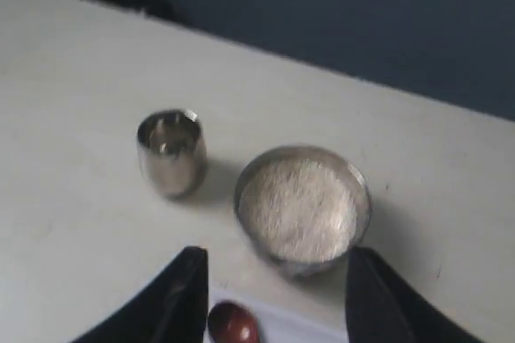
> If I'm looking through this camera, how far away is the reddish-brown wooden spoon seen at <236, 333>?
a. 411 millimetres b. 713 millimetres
a
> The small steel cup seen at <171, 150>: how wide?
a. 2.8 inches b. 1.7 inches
a
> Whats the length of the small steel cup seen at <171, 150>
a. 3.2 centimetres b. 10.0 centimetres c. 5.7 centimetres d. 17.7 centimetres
b
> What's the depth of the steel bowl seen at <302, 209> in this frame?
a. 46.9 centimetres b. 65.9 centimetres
a
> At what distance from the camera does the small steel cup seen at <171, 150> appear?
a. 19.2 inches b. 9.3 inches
a
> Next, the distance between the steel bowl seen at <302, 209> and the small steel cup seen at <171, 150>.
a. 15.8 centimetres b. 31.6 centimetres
a
